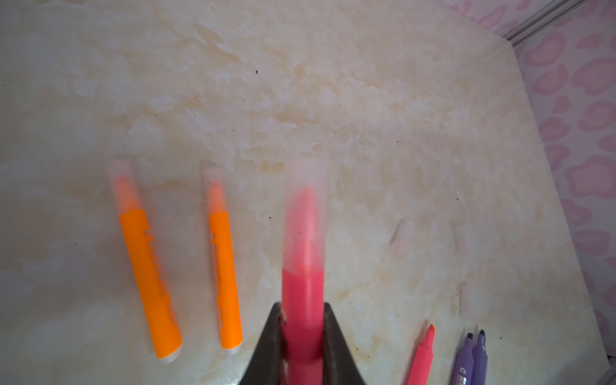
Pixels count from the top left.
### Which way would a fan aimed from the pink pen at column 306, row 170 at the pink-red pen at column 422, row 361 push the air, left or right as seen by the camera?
Right

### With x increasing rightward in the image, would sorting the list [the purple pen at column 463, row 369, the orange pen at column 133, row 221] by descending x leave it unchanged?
Yes

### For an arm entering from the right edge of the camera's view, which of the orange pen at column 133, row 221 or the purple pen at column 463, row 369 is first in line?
The purple pen

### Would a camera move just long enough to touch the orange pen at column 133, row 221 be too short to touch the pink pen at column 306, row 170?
Yes

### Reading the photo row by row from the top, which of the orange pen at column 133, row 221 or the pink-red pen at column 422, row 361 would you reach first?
The orange pen

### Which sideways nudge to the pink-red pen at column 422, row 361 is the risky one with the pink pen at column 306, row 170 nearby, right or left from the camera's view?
Left

